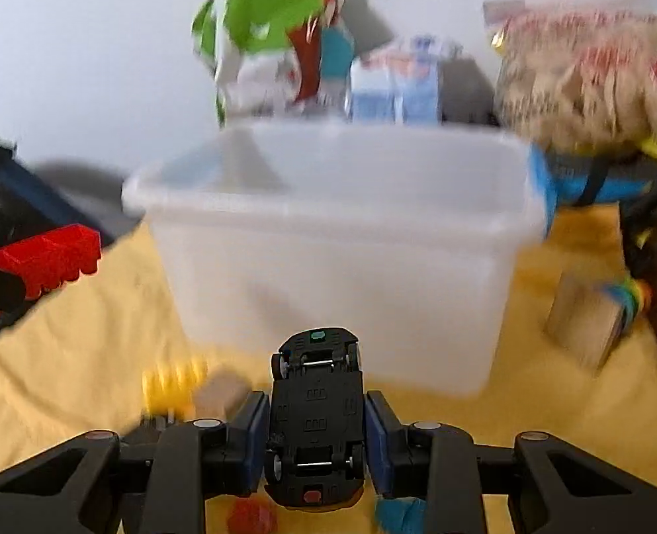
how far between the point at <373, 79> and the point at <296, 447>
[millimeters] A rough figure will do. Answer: The real-world distance between the point at <373, 79> and the point at <296, 447> is approximately 485 mm.
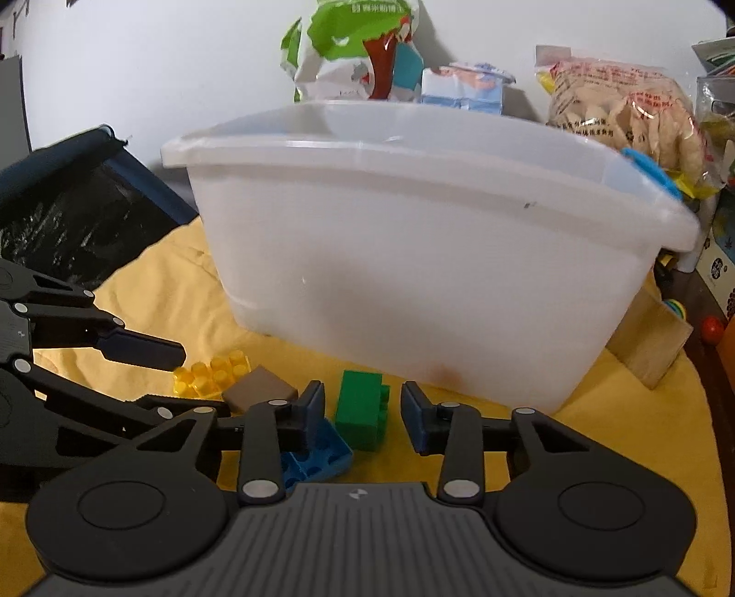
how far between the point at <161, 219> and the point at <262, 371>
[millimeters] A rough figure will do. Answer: The real-world distance between the point at <161, 219> and the point at <262, 371> is approximately 657 mm.
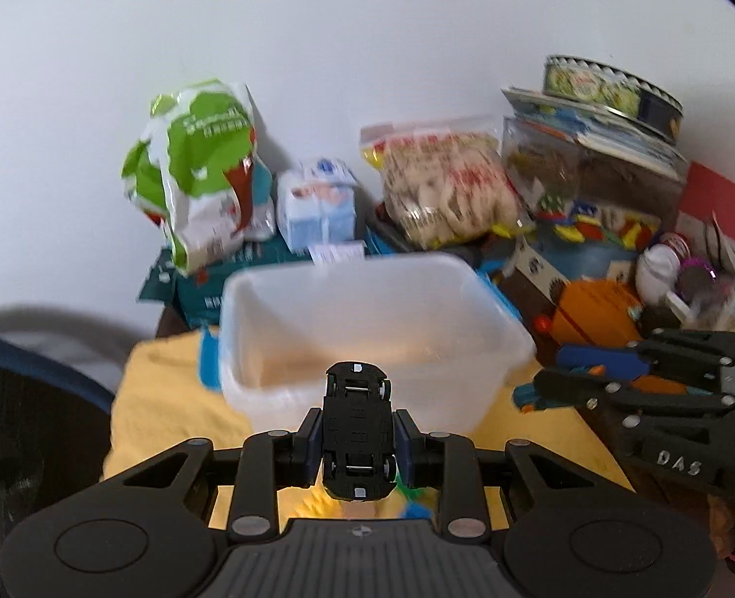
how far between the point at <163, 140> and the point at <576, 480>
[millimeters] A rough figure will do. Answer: The real-world distance between the point at <163, 140> and the point at <576, 480> is approximately 548 mm.
